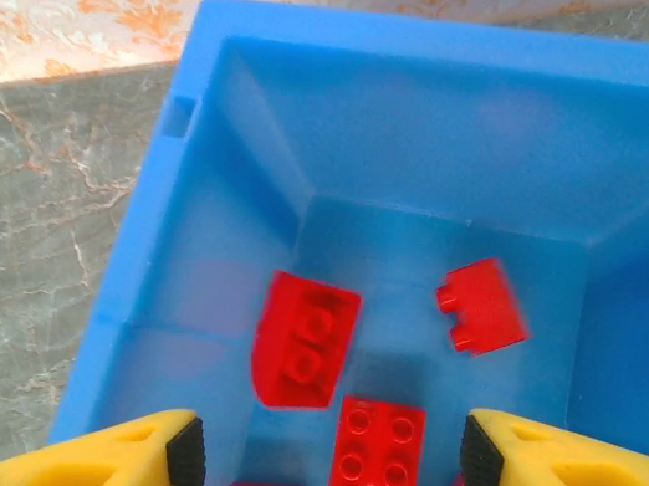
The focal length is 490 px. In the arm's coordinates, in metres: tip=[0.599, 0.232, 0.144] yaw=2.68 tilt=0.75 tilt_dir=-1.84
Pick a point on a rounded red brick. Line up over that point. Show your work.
Rounded red brick: pixel (307, 338)
Spot straight below the gripper: (376, 410)
Error right in the image ≈ -0.025 m
Error up in the image ≈ 0.027 m
Image right, in the arm's axes = (cos(yaw), sin(yaw)) = (cos(2.68), sin(2.68)) = (-0.895, 0.445)
Image up, in the arm's axes = (-sin(yaw), cos(yaw)) = (-0.445, -0.895)
Move = error right × image right + error up × image up = -0.025 × (-0.895, 0.445) + 0.027 × (-0.445, -0.895) = (0.010, -0.035) m
Target = tip + move = (0.599, 0.232) + (0.010, -0.035) = (0.609, 0.197) m
Length of the move = √(0.010² + (-0.035)²) = 0.036 m
Lined up before moving (within 0.02 m)? 0.036 ≥ 0.02, so no
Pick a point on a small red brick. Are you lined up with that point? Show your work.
Small red brick: pixel (481, 306)
Spot straight below the gripper: (376, 410)
Error right in the image ≈ 0.041 m
Error up in the image ≈ 0.037 m
Image right, in the arm's axes = (cos(yaw), sin(yaw)) = (cos(2.68), sin(2.68)) = (-0.895, 0.445)
Image up, in the arm's axes = (-sin(yaw), cos(yaw)) = (-0.445, -0.895)
Move = error right × image right + error up × image up = 0.041 × (-0.895, 0.445) + 0.037 × (-0.445, -0.895) = (-0.053, -0.015) m
Target = tip + move = (0.599, 0.232) + (-0.053, -0.015) = (0.546, 0.217) m
Length of the move = √((-0.053)² + (-0.015)²) = 0.055 m
Lined up (within 0.02 m)? 0.055 ≥ 0.02, so no
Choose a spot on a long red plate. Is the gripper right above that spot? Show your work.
Long red plate: pixel (374, 469)
Spot straight below the gripper: (376, 410)
Error right in the image ≈ -0.001 m
Error up in the image ≈ -0.021 m
Image right, in the arm's axes = (cos(yaw), sin(yaw)) = (cos(2.68), sin(2.68)) = (-0.895, 0.445)
Image up, in the arm's axes = (-sin(yaw), cos(yaw)) = (-0.445, -0.895)
Move = error right × image right + error up × image up = -0.001 × (-0.895, 0.445) + (-0.021) × (-0.445, -0.895) = (0.010, 0.018) m
Target = tip + move = (0.599, 0.232) + (0.010, 0.018) = (0.609, 0.250) m
Length of the move = √(0.010² + 0.018²) = 0.021 m
Lined up (within 0.02 m)? 0.021 ≥ 0.02, so no
